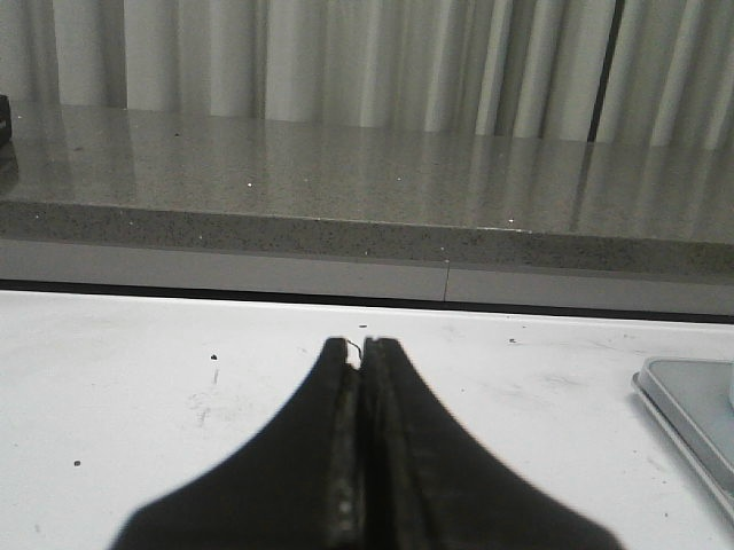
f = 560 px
Depth to the point at (48, 182), please. Measure in m. Format: JSON
Answer: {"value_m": 0.605}
Which is nearer to the camera, would you say: the point at (283, 500) or the point at (653, 427)? Format: JSON
Answer: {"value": "point at (283, 500)"}
Depth reading at the point at (450, 61) (m)? Format: JSON
Answer: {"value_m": 1.104}
Measure how far the point at (653, 427) and the point at (48, 182) are from each other. Measure in m. Format: JSON
Answer: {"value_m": 0.620}
What is the depth value of the point at (619, 87) (m)? Format: JSON
Answer: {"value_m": 1.149}
